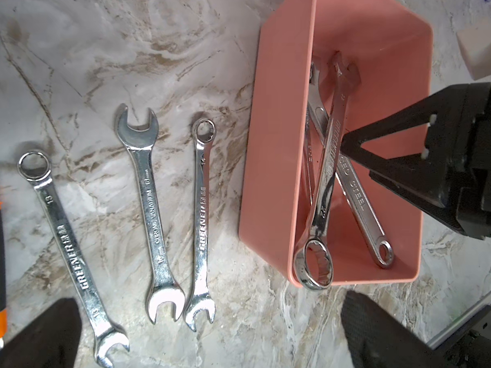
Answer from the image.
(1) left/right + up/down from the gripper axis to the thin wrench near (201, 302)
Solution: Left 1.0 cm, then down 13.5 cm
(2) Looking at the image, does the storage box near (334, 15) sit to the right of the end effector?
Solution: Yes
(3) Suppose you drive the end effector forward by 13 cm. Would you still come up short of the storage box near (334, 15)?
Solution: Yes
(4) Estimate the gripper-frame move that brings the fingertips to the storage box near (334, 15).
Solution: Right 11.7 cm, then up 8.0 cm, then forward 22.6 cm
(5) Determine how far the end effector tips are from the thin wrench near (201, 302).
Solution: Around 16.9 cm
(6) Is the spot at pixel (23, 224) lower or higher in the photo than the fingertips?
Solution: Higher
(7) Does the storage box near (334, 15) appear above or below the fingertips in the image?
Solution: Above
